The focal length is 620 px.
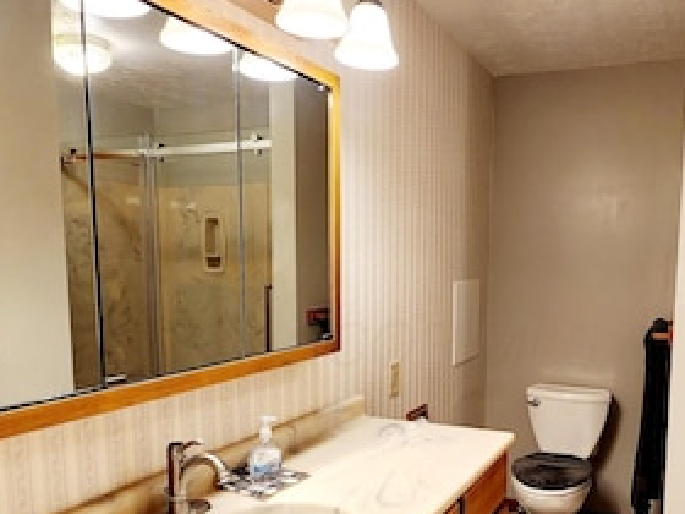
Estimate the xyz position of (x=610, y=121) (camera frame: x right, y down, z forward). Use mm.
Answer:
(1312, -644, 2946)

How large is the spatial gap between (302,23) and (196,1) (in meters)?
0.22

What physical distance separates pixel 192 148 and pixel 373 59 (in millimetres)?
494

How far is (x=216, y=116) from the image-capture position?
1.56 metres

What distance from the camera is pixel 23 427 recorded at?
3.51 feet

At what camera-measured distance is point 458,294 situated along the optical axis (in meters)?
2.84

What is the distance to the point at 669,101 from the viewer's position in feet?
9.22

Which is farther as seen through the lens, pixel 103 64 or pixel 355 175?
pixel 355 175

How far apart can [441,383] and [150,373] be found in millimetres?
1626

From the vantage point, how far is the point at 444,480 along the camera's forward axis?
141cm

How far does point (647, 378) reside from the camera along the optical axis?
8.58 ft

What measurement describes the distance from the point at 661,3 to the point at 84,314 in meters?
2.21

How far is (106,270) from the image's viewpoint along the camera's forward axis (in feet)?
4.19

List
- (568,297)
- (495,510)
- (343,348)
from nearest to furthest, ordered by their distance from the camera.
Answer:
(495,510)
(343,348)
(568,297)

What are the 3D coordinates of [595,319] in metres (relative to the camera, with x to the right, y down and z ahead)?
(1.29, 0.32, 2.95)

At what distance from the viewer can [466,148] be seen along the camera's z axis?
9.54ft

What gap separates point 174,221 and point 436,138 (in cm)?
144

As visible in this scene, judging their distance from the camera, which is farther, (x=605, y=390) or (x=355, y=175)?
(x=605, y=390)

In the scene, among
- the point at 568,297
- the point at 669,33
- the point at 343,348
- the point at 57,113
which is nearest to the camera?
the point at 57,113

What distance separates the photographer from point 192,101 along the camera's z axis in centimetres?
150

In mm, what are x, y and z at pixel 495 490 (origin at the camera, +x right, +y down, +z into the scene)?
(446, 677, 1671)

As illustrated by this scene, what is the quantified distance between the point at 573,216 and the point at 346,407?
1726 mm

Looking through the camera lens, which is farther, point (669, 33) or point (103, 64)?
point (669, 33)
